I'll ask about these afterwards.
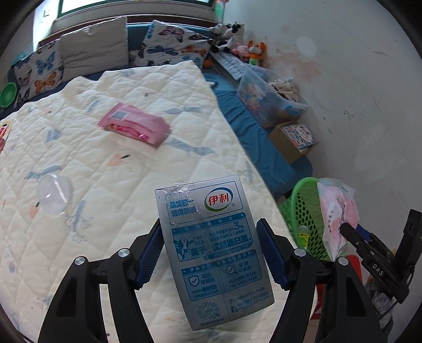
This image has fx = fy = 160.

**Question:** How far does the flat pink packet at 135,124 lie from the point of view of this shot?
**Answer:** 23.6 cm

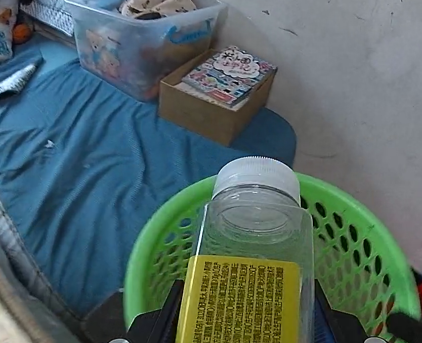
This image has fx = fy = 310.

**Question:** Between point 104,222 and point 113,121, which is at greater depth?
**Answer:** point 113,121

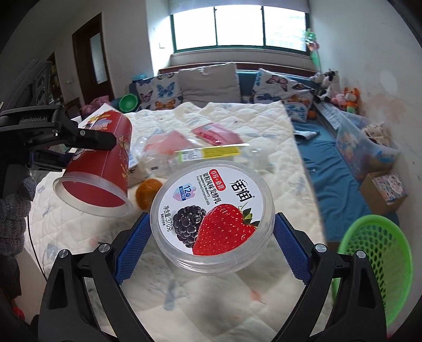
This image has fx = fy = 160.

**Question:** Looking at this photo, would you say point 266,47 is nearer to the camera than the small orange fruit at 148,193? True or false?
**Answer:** false

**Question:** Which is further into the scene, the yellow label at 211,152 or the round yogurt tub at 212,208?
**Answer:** the yellow label

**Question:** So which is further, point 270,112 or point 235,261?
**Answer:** point 270,112

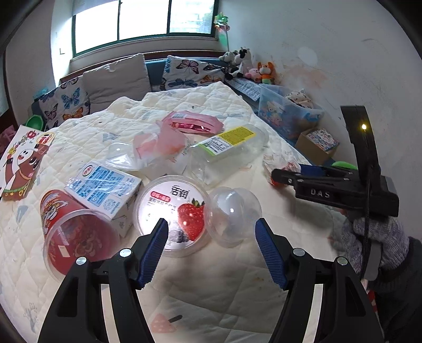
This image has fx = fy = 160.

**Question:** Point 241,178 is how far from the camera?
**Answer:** 25.1 cm

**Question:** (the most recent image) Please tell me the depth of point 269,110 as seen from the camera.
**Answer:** 101.2 cm

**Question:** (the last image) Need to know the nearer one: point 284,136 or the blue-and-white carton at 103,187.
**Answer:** the blue-and-white carton at 103,187

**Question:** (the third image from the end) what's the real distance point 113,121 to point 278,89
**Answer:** 46.9 cm

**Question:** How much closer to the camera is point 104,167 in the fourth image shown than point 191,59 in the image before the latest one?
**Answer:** 178.2 cm

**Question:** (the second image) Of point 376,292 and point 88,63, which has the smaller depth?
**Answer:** point 376,292

